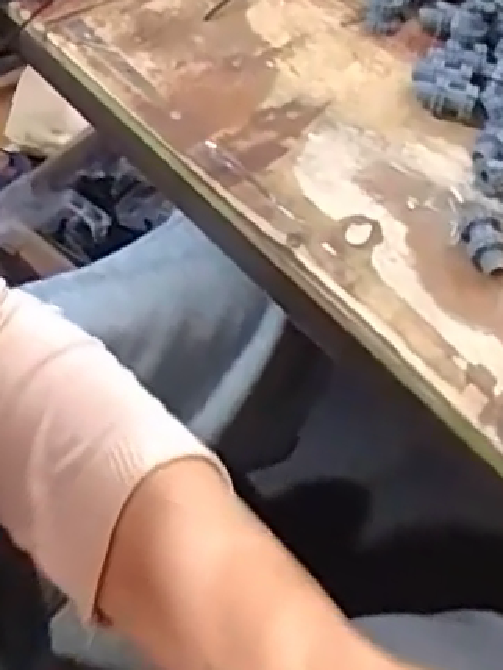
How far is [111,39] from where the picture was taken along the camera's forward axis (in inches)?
23.34

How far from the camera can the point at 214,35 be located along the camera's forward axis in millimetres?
598

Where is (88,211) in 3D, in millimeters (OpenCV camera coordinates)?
(-226, -173, 1211)

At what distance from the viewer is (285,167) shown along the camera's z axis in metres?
0.518

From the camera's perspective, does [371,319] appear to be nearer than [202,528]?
No

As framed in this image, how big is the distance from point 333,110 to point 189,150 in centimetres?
9.9

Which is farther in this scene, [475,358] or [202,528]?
[475,358]

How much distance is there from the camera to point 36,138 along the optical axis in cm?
154.4

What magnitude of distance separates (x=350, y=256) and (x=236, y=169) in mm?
92

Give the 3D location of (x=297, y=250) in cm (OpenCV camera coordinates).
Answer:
(2.5, -4.8, 48.4)

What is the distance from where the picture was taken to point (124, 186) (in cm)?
125.4

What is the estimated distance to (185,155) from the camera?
0.521 meters

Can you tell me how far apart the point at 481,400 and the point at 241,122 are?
22.7cm

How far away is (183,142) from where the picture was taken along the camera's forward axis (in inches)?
20.80

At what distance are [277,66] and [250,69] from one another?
0.018 meters

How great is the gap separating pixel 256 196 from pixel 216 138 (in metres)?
0.054

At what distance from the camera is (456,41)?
56.7cm

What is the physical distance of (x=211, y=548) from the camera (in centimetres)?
26.9

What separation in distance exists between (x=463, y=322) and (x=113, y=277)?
8.91 inches

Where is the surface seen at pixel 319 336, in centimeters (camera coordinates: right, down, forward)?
(3.8, -0.1, 50.0)
